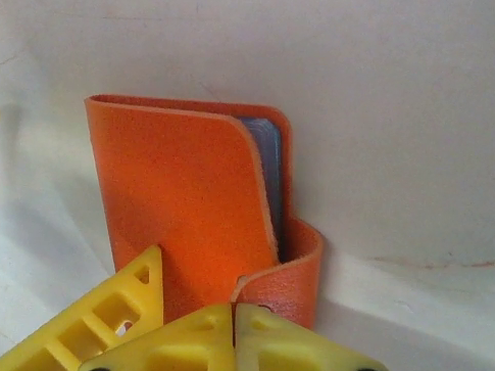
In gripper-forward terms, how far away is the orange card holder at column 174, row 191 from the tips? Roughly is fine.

Close to 3 cm.

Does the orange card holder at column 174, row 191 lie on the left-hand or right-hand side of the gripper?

My answer: left.

